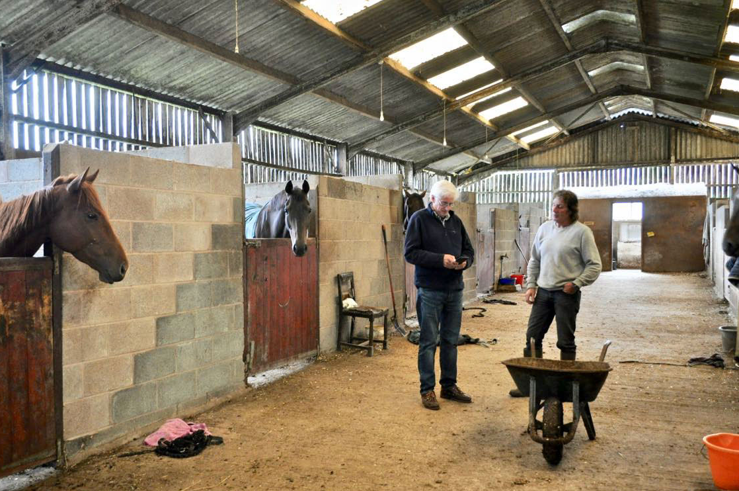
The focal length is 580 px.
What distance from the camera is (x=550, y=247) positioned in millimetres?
4286

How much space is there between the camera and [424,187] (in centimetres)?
2034

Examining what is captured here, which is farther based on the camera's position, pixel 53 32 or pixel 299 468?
pixel 53 32

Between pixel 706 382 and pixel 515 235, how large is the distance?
9326mm

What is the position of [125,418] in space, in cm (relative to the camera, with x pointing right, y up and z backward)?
(-154, -109, -360)

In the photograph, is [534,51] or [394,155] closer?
[534,51]

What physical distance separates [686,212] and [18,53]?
1743 centimetres

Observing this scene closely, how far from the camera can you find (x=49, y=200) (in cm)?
306

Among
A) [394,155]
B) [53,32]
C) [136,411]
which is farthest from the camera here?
[394,155]

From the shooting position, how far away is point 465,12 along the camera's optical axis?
31.1 ft

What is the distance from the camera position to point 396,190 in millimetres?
8104

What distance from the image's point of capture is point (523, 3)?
10295 mm

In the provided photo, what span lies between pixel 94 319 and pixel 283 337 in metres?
2.31

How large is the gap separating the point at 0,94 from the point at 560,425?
709 centimetres

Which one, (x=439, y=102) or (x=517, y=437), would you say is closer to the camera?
(x=517, y=437)

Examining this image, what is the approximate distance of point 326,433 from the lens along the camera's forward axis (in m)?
3.81

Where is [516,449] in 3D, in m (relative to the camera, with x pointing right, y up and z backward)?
(0.89, -1.24, -3.49)

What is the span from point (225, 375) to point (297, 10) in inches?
218

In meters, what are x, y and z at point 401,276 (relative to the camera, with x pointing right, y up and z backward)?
(0.45, -0.44, -8.18)

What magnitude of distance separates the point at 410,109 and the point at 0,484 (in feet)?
40.7

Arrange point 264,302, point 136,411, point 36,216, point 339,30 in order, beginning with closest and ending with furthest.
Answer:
point 36,216 → point 136,411 → point 264,302 → point 339,30

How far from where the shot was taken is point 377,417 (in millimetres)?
4120

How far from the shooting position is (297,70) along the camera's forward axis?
1022 cm
